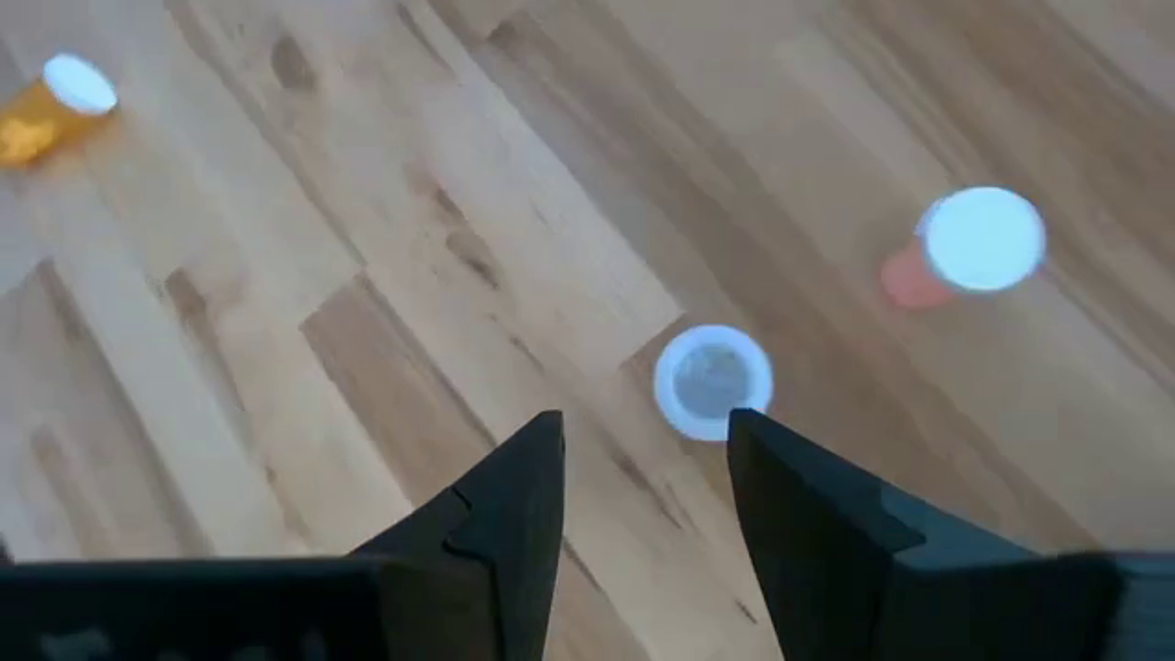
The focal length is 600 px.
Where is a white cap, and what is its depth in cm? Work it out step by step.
Location: (981, 228)
Edges: (969, 190), (1000, 288)
Size in pixels = √((1000 - 969)² + (288 - 190)²) = 103 px
Real size ≈ 2.6 cm
Distance from the camera = focal length × real size / size in pixels = 600 × 2.6 / 103 = 15.1 cm
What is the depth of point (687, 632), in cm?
21.2
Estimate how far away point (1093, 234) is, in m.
0.197
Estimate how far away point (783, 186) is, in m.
0.219
